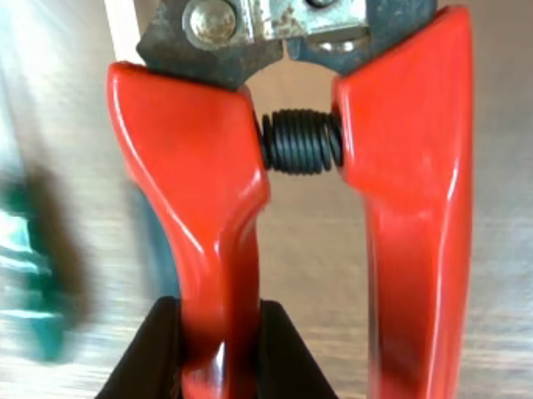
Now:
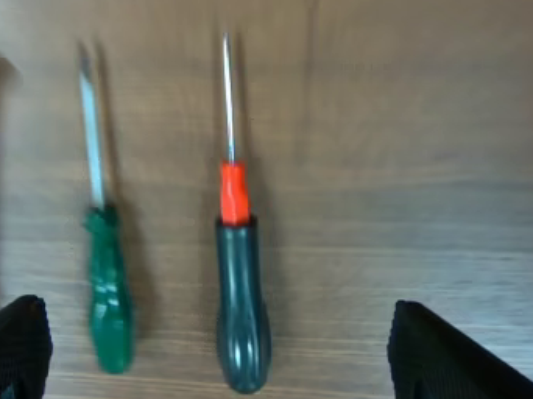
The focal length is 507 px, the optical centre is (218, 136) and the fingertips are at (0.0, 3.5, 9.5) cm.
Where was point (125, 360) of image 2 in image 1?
[56, 345]
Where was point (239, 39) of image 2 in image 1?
out of view
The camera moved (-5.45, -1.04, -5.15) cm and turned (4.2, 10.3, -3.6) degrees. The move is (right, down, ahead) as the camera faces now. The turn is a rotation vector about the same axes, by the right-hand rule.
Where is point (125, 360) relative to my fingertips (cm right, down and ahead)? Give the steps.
In image 1: (56, 345)
Lens distortion: small
With the camera's turn undone = (56, 345) rotated by (-4.2, -10.3, 3.6) degrees = (-76, 395)
Disparity in x = -76 - 125 = -201 px
Pixels from centre = -76 - 218 = -294 px
Depth = (focal length * move right - pixels from centre * move ahead) / disparity = (507 * (-5.45) - (-294) * (-5.15)) / (-201) = (-2763.15 - 1514.1) / (-201) = -4277.25 / (-201) = 21.3 cm
Right of the camera = (x - centre x) * depth / focal length = (125 - 218) * 21.3 / 507 = -3.9 cm
Down from the camera = (y - centre y) * depth / focal length = (360 - 136) * 21.3 / 507 = 9.4 cm
From the fingertips = (right, down, depth) - fingertips = (-3.9, 9.4, 21.3) - (0.0, 3.5, 9.5) = (-3.9, 5.9, 11.8) cm
If I closed now, would that point be between the fingertips? no
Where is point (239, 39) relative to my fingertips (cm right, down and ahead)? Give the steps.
In image 1: out of view, so can't triangulate
Depth ~ 19.7 cm
Right of the camera = (x - centre x) * depth / focal length = (239 - 218) * 19.7 / 507 = 0.8 cm
Down from the camera = (y - centre y) * depth / focal length = (39 - 136) * 19.7 / 507 = -3.8 cm
From the fingertips = (right, down, depth) - fingertips = (0.8, -3.8, 19.7) - (0.0, 3.5, 9.5) = (0.8, -7.3, 10.2) cm
If I closed now, would that point be between the fingertips? no
